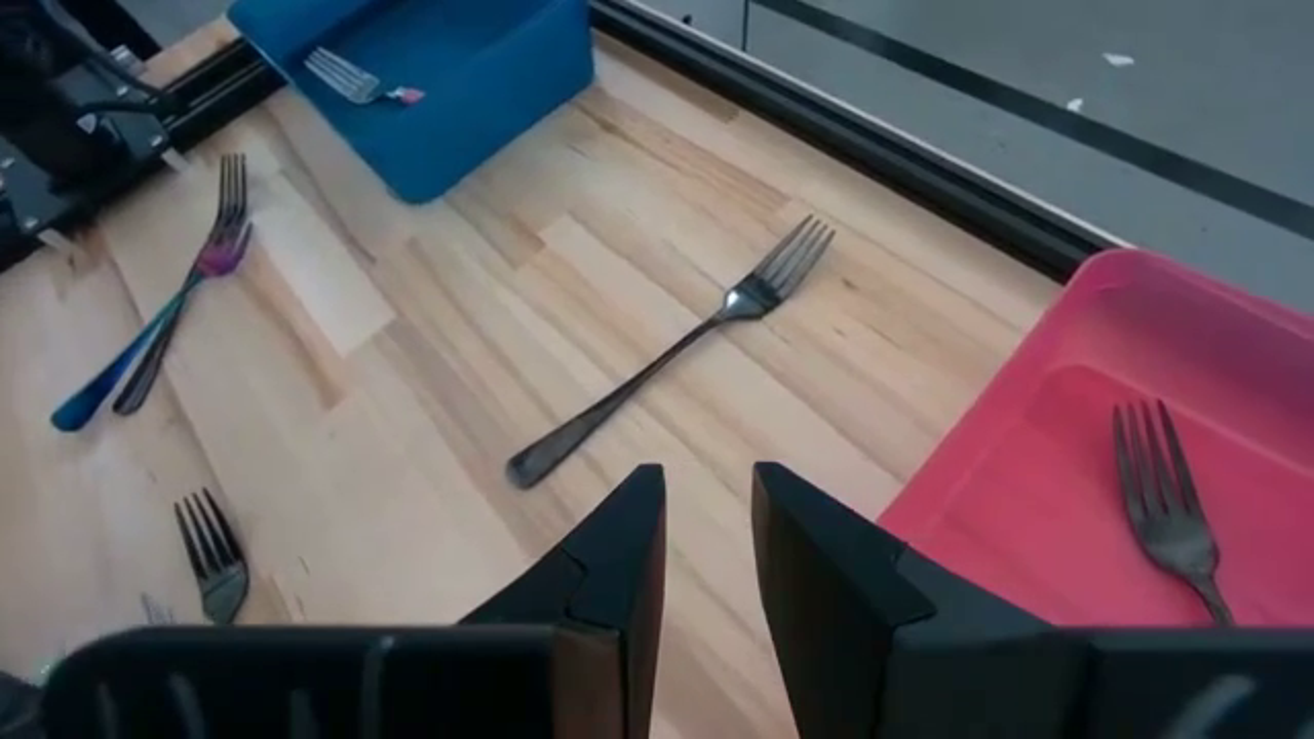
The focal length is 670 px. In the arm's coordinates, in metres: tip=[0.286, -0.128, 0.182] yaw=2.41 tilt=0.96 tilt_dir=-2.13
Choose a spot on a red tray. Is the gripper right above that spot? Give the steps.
Red tray: at (1007, 510)
Where the gripper would land: (787, 674)
Offset right in the image ~ 0.096 m
Offset up in the image ~ 0.061 m
Image right, in the arm's axes = (cos(yaw), sin(yaw)) = (cos(2.41), sin(2.41)) = (-0.744, 0.668)
Image up, in the arm's axes = (-sin(yaw), cos(yaw)) = (-0.668, -0.744)
Move = offset right * image right + offset up * image up = 0.096 * (-0.744, 0.668) + 0.061 * (-0.668, -0.744) = (-0.112, 0.019) m
Goal = tip + move = (0.286, -0.128) + (-0.112, 0.019) = (0.174, -0.109) m
Distance to move = sqrt((-0.112)**2 + 0.019**2) = 0.114 m
Lined up (within 0.02 m)? 0.114 >= 0.02, so no
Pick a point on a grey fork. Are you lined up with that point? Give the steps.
Grey fork: at (212, 545)
Where the gripper would land: (787, 674)
Offset right in the image ~ -0.290 m
Offset up in the image ~ 0.069 m
Image right, in the arm's axes = (cos(yaw), sin(yaw)) = (cos(2.41), sin(2.41)) = (-0.744, 0.668)
Image up, in the arm's axes = (-sin(yaw), cos(yaw)) = (-0.668, -0.744)
Move = offset right * image right + offset up * image up = -0.290 * (-0.744, 0.668) + 0.069 * (-0.668, -0.744) = (0.170, -0.245) m
Goal = tip + move = (0.286, -0.128) + (0.170, -0.245) = (0.456, -0.373) m
Distance to move = sqrt(0.170**2 + (-0.245)**2) = 0.298 m
Lined up (within 0.02 m)? 0.298 >= 0.02, so no
